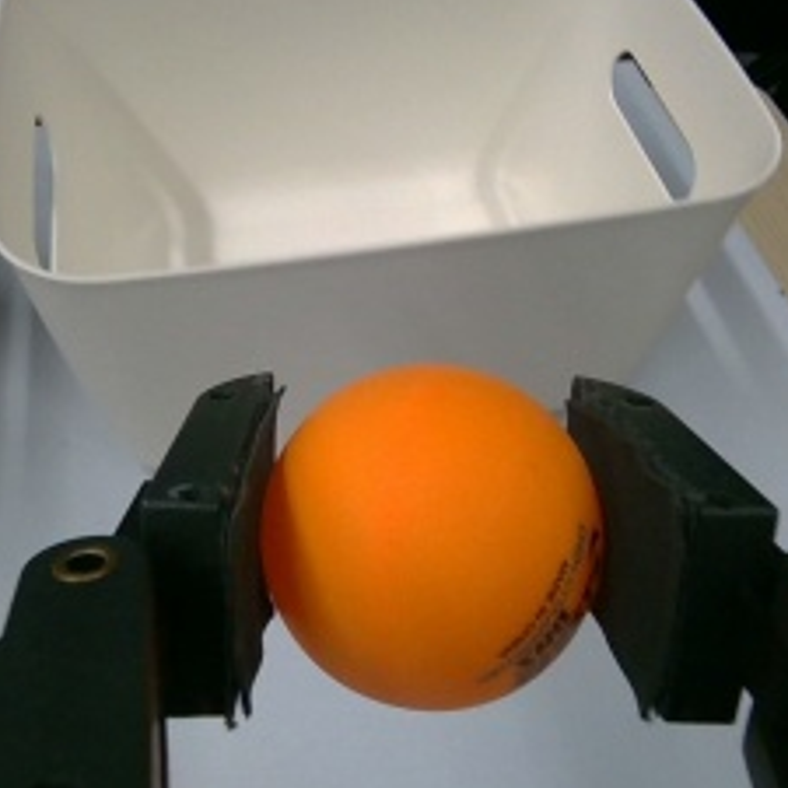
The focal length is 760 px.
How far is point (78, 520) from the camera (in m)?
0.33
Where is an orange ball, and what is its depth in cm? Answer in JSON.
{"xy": [422, 555], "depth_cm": 7.6}
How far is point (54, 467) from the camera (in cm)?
34.2
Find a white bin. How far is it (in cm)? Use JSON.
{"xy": [376, 222], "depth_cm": 43.0}
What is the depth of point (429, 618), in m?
0.08
